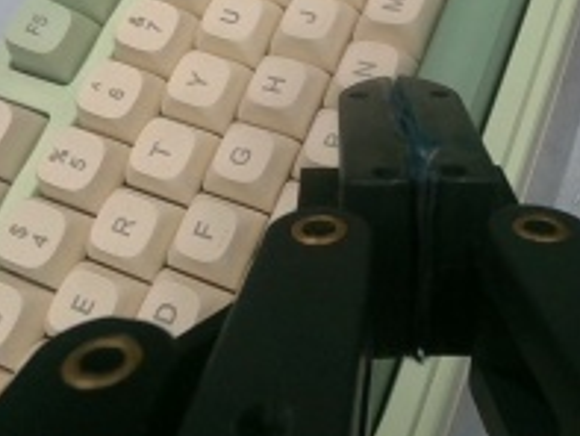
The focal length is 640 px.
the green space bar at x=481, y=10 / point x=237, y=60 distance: 60 mm
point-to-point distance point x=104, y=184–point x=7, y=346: 39 mm
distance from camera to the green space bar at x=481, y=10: 141 mm
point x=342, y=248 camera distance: 75 mm
